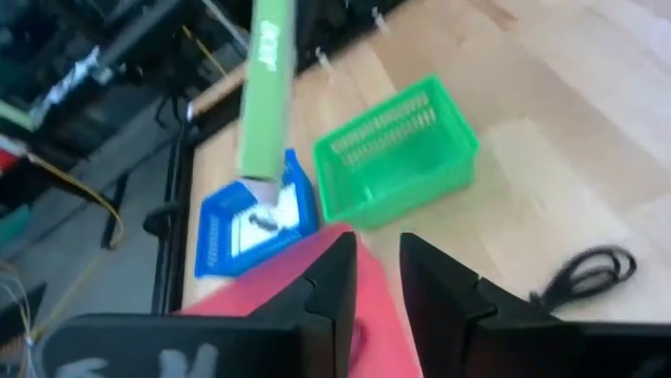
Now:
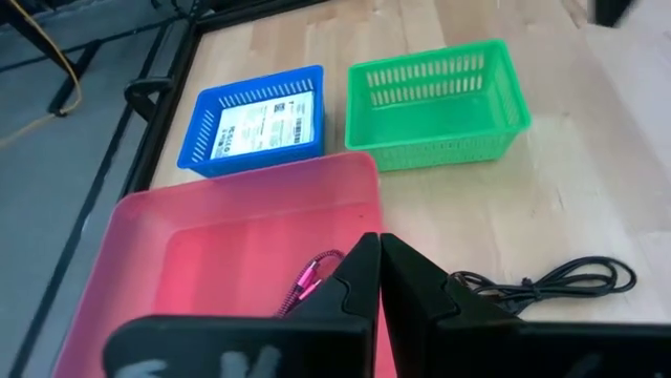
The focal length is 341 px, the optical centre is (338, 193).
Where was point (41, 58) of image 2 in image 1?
[84, 205]
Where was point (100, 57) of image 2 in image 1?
[130, 187]
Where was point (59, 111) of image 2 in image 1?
[109, 245]
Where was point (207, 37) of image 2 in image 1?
[198, 151]
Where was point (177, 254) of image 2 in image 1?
hidden
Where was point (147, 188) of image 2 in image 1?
[179, 308]
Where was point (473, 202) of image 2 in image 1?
[461, 230]
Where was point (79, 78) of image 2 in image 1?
[118, 210]
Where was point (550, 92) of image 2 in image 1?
[501, 100]
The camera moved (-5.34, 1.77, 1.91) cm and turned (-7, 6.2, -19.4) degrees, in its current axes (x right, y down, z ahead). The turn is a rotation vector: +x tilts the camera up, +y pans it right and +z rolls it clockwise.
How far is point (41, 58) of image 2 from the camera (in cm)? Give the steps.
Match in image 1: (84, 205)
Lens distortion: small
With the camera's turn undone = (84, 205) rotated by (7, -6.2, 19.4) degrees = (35, 61)
Shift in x = 35 - 41 = -6 px, too small to triangulate
Estimated depth: about 284.5 cm
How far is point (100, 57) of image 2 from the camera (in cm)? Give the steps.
Match in image 1: (130, 187)
Lens distortion: small
With the camera's turn undone = (130, 187) rotated by (7, -6.2, 19.4) degrees = (93, 61)
Shift in x = 93 - 100 = -7 px, too small to triangulate
Estimated depth: about 262.8 cm
